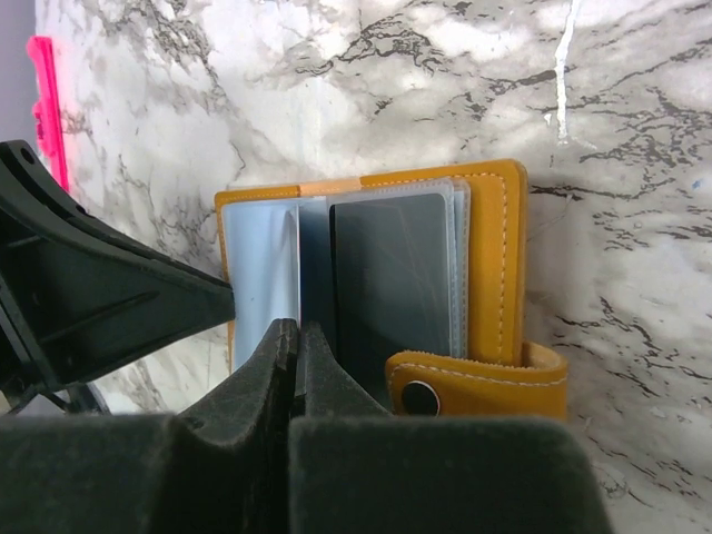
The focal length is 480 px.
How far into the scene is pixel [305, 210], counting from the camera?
17.7 centimeters
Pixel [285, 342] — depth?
12.0 centimeters
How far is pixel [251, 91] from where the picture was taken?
20.7 centimeters
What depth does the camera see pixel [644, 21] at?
10.6 centimeters
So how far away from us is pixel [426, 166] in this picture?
14.8 centimeters
